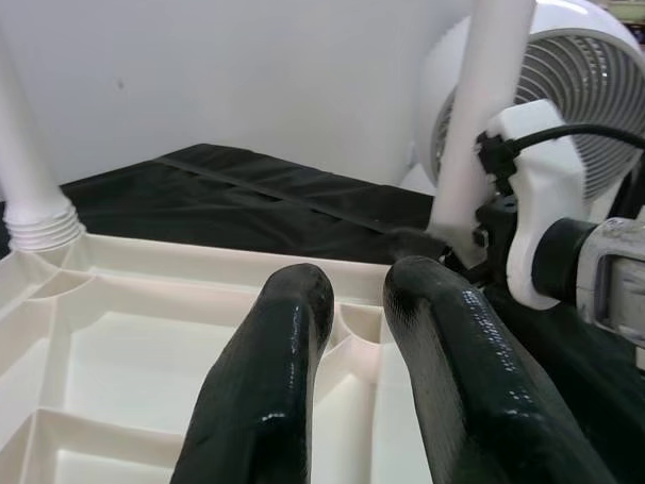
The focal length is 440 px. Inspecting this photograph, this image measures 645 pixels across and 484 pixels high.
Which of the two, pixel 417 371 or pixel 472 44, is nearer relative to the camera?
pixel 417 371

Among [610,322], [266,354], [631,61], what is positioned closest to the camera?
[266,354]

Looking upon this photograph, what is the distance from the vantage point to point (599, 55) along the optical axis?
445 millimetres

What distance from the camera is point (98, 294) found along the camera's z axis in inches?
11.38

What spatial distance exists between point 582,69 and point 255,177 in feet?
1.317

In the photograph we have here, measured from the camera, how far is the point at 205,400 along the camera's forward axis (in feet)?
0.200

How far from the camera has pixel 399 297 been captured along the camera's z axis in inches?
3.33

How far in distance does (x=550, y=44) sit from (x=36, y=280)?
51.8cm

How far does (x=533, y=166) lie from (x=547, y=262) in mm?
60

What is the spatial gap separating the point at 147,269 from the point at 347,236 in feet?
0.670

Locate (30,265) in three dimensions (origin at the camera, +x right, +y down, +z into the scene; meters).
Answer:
(-0.200, 0.016, 0.287)

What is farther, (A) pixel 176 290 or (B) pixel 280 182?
(B) pixel 280 182

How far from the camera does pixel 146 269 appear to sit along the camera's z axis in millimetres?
317

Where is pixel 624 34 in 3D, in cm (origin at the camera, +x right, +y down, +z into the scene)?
(31.1, -21.4, 44.3)

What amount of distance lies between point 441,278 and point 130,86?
0.636 metres

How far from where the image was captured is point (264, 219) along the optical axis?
470mm

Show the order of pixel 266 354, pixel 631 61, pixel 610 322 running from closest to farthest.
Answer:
pixel 266 354, pixel 610 322, pixel 631 61

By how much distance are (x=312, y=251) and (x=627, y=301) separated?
25.6cm

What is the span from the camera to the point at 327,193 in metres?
0.536

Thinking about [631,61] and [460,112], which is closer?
[460,112]

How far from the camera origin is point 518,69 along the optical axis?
29.9 centimetres

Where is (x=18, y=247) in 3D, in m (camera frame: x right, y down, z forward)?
(-0.209, 0.004, 0.288)

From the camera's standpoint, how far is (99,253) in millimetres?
319
